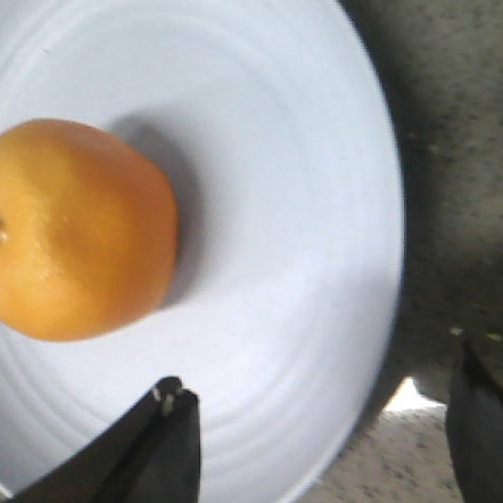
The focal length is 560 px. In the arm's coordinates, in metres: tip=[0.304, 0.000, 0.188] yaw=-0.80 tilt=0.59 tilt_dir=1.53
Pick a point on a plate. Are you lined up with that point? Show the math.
Plate: pixel (252, 99)
Spot straight below the gripper: (417, 366)
Gap right in the picture ≈ -0.056 m
Gap up in the picture ≈ 0.096 m
Picture right, in the arm's axes = (cos(yaw), sin(yaw)) = (cos(-0.80), sin(-0.80)) = (0.697, -0.717)
Picture up, in the arm's axes = (-sin(yaw), cos(yaw)) = (0.717, 0.697)
Move = gap right × picture right + gap up × picture up = -0.056 × (0.697, -0.717) + 0.096 × (0.717, 0.697) = (0.030, 0.107) m
New position = tip + move = (0.304, 0.000) + (0.030, 0.107) = (0.334, 0.107) m
Length of the move = √(0.030² + 0.107²) = 0.111 m
Lined up (within 0.02 m)? 0.111 ≥ 0.02, so no
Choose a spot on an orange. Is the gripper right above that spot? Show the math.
Orange: pixel (67, 215)
Spot straight below the gripper: (417, 366)
Gap right in the picture ≈ -0.091 m
Gap up in the picture ≈ 0.050 m
Picture right, in the arm's axes = (cos(yaw), sin(yaw)) = (cos(-0.80), sin(-0.80)) = (0.697, -0.717)
Picture up, in the arm's axes = (-sin(yaw), cos(yaw)) = (0.717, 0.697)
Move = gap right × picture right + gap up × picture up = -0.091 × (0.697, -0.717) + 0.050 × (0.717, 0.697) = (-0.028, 0.100) m
New position = tip + move = (0.304, 0.000) + (-0.028, 0.100) = (0.276, 0.100) m
Length of the move = √((-0.028)² + 0.100²) = 0.104 m
Lined up (within 0.02 m)? 0.104 ≥ 0.02, so no
